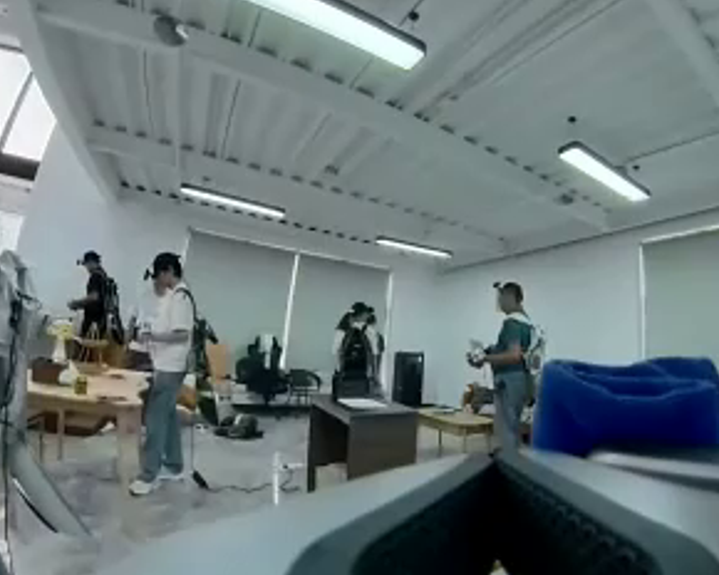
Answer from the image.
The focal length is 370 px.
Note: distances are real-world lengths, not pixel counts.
The distance separating pixel x=596, y=333 and pixel x=323, y=78 is roughly four hundred six centimetres.
By my estimate, pixel x=338, y=90 is two hundred fifty-two centimetres from the camera.
Of pixel x=184, y=330 and pixel x=596, y=120, the one in front from the camera's view is pixel x=596, y=120.
Seen from the camera, pixel x=660, y=410 lies at a depth of eight centimetres.
The straight-line distance between pixel x=596, y=120 and pixel x=184, y=330 is three hundred forty-one centimetres.
Pixel x=660, y=410 and pixel x=668, y=325 are four hundred fifty-two centimetres apart.
